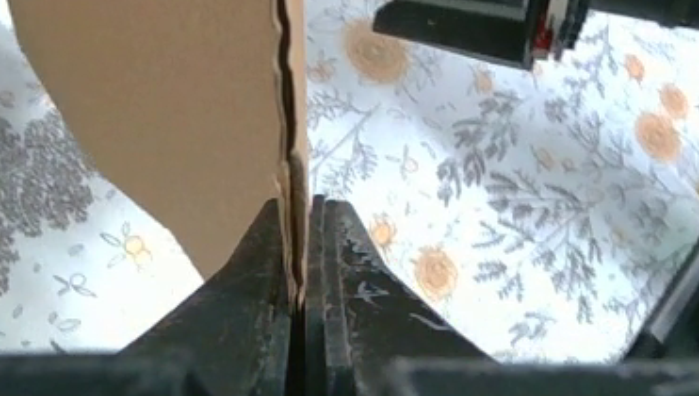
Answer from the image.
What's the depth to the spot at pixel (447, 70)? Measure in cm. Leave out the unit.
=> 51.9
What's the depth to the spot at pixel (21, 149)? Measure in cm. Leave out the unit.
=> 39.1
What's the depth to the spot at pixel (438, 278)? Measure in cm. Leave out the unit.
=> 46.3
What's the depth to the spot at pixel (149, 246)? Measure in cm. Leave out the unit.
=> 40.2
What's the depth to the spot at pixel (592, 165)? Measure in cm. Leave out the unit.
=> 54.3
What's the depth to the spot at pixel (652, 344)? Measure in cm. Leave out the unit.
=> 50.7
